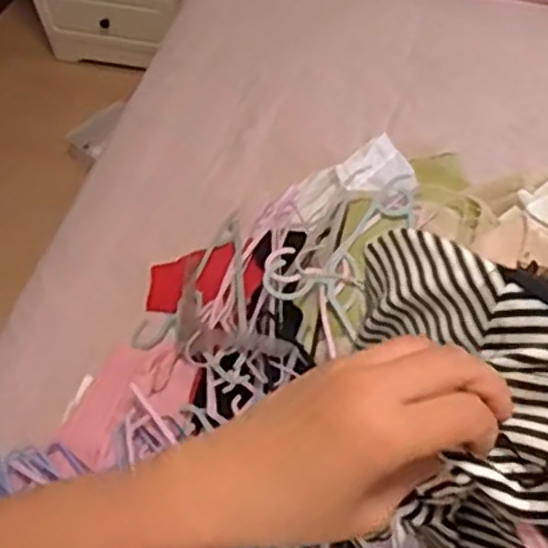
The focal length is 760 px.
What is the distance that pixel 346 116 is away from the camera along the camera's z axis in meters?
1.40

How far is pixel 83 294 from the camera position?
3.983 feet

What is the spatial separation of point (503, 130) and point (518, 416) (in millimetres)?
1105

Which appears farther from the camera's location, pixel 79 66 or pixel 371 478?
pixel 79 66

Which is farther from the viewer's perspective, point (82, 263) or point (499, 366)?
point (82, 263)

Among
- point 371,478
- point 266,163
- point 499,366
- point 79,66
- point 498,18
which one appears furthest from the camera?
point 79,66

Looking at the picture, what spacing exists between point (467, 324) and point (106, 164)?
1095 mm

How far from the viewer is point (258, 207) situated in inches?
51.65

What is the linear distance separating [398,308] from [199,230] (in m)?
0.86

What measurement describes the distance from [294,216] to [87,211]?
35.9 centimetres

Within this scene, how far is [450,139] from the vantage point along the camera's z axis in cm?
135.3

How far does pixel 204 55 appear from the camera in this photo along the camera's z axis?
5.105 ft

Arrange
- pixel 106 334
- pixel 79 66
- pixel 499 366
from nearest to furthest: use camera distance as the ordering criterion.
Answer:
pixel 499 366 < pixel 106 334 < pixel 79 66

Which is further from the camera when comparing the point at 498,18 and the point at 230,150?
the point at 498,18

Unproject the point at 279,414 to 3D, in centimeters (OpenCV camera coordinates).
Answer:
(0.3, 6.2, 34.5)

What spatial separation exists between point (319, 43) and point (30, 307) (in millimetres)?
774

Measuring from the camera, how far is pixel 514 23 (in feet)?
5.14

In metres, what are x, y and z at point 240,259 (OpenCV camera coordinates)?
(-0.051, -0.024, 1.195)

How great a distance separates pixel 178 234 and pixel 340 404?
0.97 metres

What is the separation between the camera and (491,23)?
1.57m

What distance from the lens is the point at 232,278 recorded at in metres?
1.18

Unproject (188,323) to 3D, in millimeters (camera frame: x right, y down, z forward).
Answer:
(-126, 73, 1160)

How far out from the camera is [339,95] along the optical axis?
1.44m
